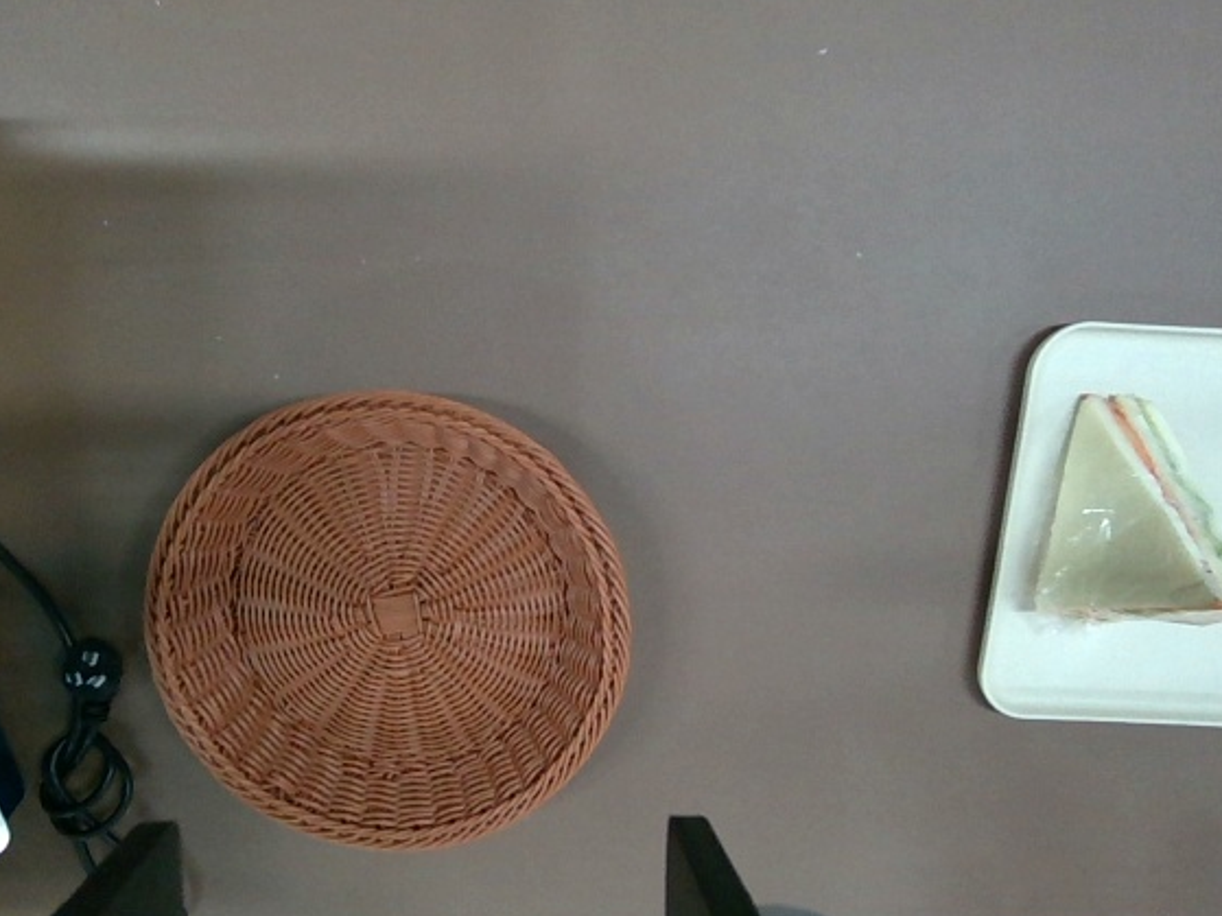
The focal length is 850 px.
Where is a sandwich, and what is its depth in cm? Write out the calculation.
Pixel: (1133, 517)
Endpoints: (1136, 398), (1136, 615)
Size in pixels = 615 - 398 = 217 px
True size: about 13.8 cm
Depth = focal length * true size / size in pixels = 850 * 13.8 / 217 = 54.1 cm
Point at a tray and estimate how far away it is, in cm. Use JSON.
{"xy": [1109, 667], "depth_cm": 57.7}
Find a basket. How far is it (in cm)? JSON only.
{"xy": [390, 613], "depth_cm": 55.5}
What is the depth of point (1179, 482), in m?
0.536
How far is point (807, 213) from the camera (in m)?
0.522
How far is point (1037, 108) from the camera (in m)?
0.512
